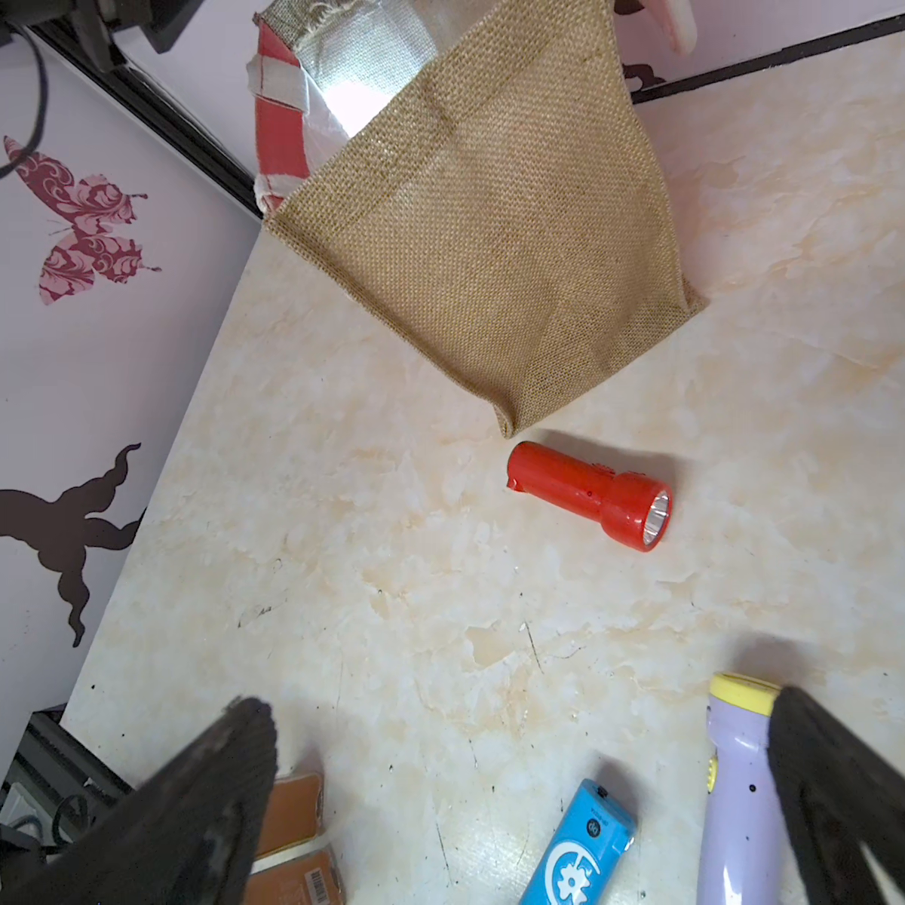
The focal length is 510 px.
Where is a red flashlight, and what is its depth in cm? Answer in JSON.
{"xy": [622, 501], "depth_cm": 32.8}
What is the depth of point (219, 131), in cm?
73.7
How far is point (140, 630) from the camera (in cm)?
58.5
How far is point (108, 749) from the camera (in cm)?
54.2
